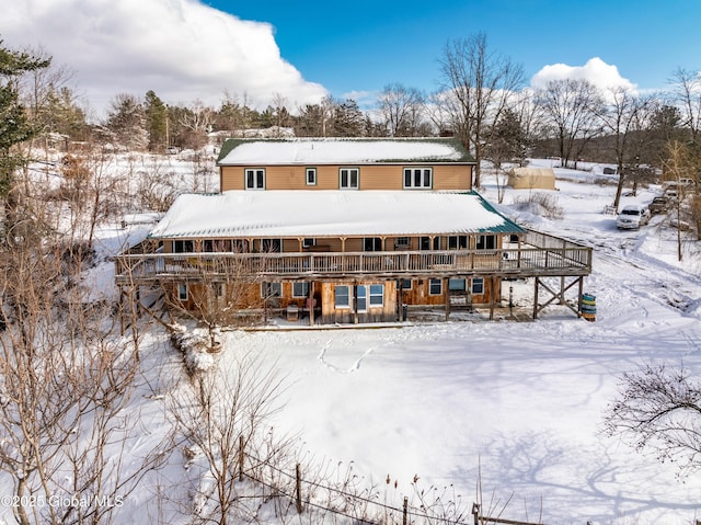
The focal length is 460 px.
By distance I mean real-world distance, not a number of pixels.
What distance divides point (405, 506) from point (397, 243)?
15.6 metres

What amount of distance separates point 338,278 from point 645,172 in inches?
1887

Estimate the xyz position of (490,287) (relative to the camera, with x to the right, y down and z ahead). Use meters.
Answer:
(7.15, 1.29, 23.41)

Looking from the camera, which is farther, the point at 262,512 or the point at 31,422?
the point at 262,512

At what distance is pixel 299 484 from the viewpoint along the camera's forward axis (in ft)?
34.2

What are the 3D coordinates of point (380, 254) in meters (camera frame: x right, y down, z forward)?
(1.38, -0.35, 20.94)

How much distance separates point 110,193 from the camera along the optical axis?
38.7 m

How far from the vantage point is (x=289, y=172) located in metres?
26.5

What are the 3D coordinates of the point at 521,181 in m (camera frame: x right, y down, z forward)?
(19.63, -9.28, 52.31)

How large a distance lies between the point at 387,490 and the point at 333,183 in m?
18.5

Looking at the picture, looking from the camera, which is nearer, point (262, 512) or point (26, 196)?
point (262, 512)

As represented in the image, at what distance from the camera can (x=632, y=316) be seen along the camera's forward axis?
2117 centimetres

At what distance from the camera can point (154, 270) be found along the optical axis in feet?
66.8

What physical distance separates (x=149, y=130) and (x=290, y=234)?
201ft

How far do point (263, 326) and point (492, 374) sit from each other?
10.2m

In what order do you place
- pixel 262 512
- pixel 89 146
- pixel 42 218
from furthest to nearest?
pixel 89 146, pixel 42 218, pixel 262 512

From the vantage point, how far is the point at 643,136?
2104 inches

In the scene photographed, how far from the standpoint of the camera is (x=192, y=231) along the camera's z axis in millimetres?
21312

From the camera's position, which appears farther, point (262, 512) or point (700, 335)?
point (700, 335)

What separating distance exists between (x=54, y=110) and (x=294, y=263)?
96.8ft

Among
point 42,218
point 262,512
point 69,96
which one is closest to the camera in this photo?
point 262,512

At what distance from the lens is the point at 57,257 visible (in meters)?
9.97

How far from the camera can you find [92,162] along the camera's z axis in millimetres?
37562
